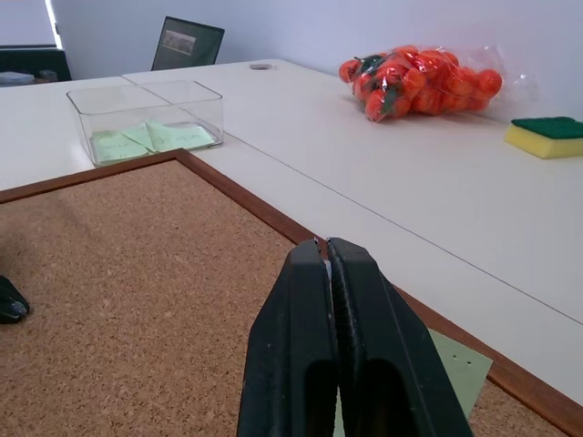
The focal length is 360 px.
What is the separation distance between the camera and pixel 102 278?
8.24 inches

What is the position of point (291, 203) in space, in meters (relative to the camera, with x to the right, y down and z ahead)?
(0.004, -0.013, 0.320)

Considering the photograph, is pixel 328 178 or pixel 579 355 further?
pixel 328 178

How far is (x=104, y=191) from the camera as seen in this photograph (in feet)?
0.966

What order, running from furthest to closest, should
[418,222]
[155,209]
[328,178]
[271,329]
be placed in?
1. [328,178]
2. [418,222]
3. [155,209]
4. [271,329]

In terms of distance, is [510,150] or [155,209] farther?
[510,150]

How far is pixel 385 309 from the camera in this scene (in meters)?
0.067

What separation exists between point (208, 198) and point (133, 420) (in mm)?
182

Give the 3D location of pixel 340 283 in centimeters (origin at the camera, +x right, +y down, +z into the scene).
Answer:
(1.1, 1.4, 7.5)

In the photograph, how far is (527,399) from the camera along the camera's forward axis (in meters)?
0.159

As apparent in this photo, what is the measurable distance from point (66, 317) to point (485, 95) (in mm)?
573

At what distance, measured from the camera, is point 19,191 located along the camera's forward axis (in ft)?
0.929

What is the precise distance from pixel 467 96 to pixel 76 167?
1.710 ft

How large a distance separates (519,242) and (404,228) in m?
0.097

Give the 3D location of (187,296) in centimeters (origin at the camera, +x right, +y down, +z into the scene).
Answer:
(-5.6, 4.4, 20.1)

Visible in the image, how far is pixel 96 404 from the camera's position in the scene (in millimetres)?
147

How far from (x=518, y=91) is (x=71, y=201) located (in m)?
0.631

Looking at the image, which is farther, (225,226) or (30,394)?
(225,226)

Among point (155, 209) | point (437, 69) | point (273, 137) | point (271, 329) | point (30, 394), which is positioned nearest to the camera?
point (271, 329)

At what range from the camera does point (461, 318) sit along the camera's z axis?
221 millimetres

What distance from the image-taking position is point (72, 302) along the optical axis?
0.192 metres

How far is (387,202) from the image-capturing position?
0.334 meters

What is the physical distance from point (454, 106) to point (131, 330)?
54.2 cm
